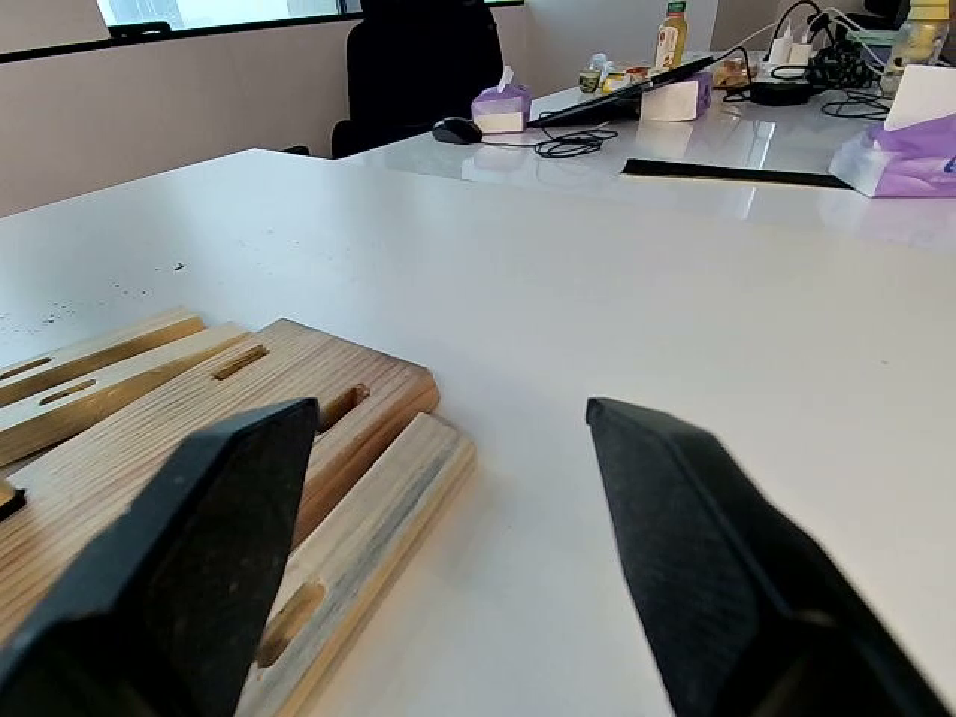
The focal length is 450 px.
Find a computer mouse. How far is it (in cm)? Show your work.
Location: (453, 130)
Opposite edges: (432, 130), (481, 130)
Apparent size = 481 - 432 = 49 px
Actual size: about 9.4 cm
Distance = focal length * actual size / apparent size = 450 * 9.4 / 49 = 86.3 cm
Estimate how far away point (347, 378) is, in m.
0.252
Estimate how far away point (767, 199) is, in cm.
48.4
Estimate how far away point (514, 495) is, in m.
0.207
